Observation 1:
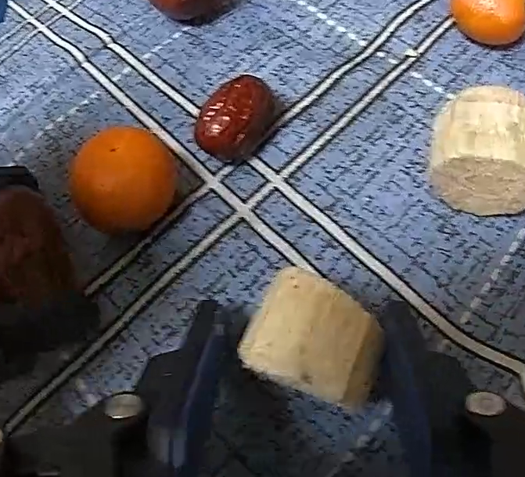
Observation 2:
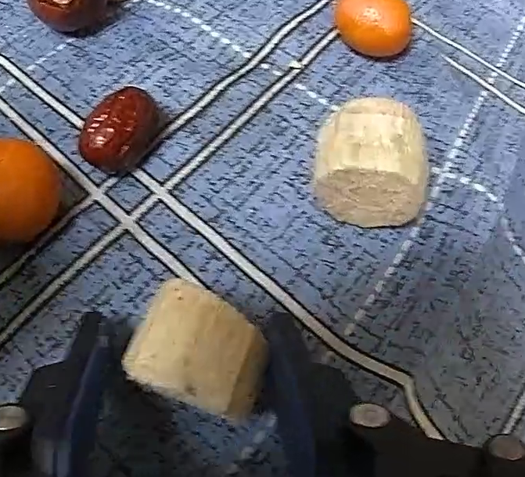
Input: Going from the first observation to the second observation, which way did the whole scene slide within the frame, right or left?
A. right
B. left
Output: B.
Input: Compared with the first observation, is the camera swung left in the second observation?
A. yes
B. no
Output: B.
